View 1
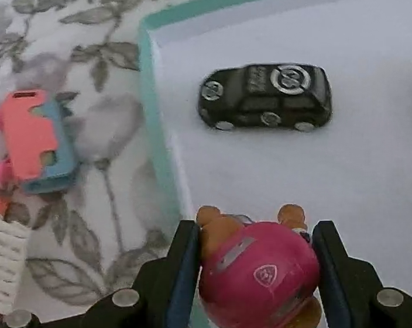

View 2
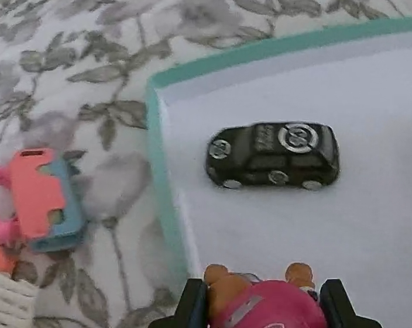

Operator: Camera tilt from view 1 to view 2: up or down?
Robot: Up
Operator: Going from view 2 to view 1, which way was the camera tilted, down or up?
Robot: Down
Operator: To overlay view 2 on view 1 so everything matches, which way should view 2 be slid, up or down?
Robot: Up
